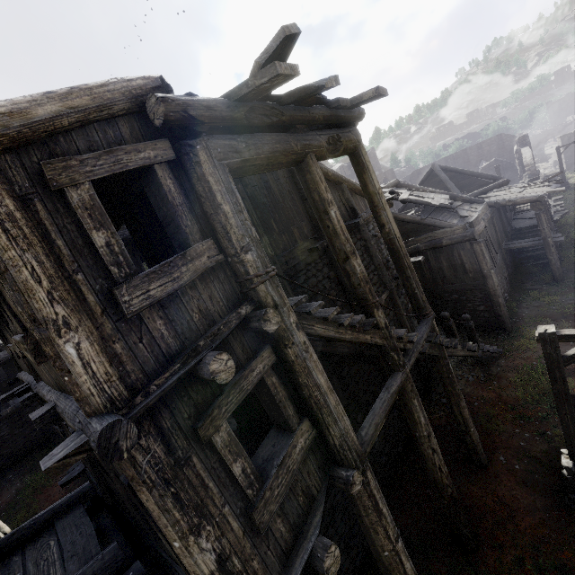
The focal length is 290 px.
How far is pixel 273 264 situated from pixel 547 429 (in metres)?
10.0

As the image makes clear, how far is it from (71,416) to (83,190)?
88.1 inches

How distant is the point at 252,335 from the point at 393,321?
839 centimetres

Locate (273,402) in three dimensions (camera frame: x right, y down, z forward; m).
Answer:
(-0.19, 1.56, 3.91)

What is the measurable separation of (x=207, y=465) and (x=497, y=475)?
30.6 feet

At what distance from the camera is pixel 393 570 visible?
4660 mm

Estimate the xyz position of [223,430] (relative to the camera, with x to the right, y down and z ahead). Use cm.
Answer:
(-72, 160, 322)

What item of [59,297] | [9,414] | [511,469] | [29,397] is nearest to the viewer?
[59,297]

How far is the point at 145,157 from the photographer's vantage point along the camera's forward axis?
313cm

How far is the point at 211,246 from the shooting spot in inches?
141

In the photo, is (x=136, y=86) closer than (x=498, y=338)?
Yes

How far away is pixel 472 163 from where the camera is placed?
50500 mm

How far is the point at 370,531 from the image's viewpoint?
4598mm

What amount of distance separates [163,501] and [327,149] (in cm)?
590

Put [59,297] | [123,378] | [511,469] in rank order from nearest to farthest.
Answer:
[59,297], [123,378], [511,469]

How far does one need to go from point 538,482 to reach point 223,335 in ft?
32.5

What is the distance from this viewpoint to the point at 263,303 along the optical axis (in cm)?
387

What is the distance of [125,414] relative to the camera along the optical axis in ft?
8.38

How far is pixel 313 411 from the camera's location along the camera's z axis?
420 cm

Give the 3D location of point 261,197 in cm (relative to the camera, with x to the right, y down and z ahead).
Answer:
(-64, -227, 721)

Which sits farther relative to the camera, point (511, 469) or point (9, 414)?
point (9, 414)

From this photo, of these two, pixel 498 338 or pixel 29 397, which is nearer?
pixel 29 397

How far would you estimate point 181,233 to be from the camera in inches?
135
